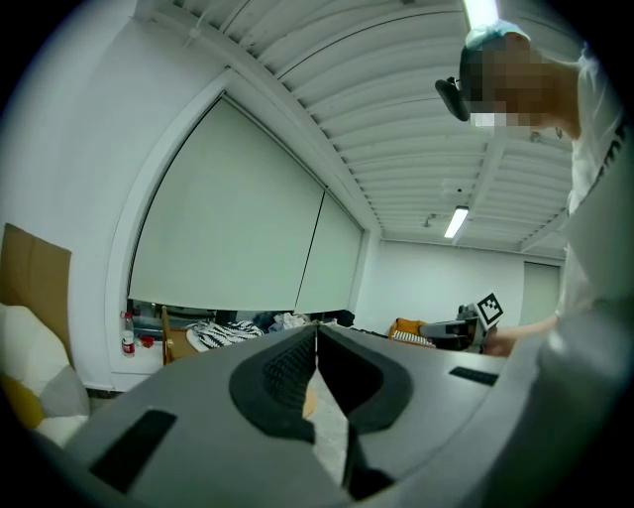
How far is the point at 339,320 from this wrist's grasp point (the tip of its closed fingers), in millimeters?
3153

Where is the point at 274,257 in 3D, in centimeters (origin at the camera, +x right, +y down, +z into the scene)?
(-47.7, 5.4, 164.1)

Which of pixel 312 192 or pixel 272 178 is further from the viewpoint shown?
pixel 312 192

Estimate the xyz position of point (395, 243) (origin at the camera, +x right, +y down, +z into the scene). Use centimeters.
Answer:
(231.4, -26.8, 412.3)

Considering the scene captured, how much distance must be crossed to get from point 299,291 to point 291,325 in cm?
47.8

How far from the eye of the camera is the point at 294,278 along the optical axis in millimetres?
1927

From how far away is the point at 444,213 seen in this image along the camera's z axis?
8.101 ft

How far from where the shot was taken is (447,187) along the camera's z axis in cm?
179.5

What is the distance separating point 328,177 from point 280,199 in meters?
0.905

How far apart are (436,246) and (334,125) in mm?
3958

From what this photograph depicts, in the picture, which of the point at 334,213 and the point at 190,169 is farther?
the point at 334,213

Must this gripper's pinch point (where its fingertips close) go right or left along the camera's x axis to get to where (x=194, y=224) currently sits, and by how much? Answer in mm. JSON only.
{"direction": "left", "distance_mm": 964}

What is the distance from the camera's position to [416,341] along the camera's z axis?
267.2 cm

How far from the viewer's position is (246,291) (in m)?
1.385

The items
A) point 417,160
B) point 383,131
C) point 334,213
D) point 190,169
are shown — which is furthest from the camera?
point 334,213

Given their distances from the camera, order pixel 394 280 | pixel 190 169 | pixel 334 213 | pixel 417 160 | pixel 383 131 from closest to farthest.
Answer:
pixel 190 169 → pixel 383 131 → pixel 417 160 → pixel 334 213 → pixel 394 280

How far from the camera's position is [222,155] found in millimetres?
1042

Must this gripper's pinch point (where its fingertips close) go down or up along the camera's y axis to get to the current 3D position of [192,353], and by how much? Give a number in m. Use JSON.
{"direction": "down", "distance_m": 0.515}

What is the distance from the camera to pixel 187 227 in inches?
36.41

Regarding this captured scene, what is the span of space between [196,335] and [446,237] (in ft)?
16.817

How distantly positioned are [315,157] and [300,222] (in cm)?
87.8

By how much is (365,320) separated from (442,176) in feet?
12.373

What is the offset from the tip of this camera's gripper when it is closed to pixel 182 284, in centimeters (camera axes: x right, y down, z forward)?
(-105.2, 19.2, 80.8)

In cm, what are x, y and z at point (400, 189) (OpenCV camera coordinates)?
(144.2, -110.3, 228.5)

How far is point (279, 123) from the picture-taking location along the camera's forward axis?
1.281m

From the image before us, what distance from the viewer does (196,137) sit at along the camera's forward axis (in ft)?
2.727

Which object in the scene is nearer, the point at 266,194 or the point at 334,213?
the point at 266,194
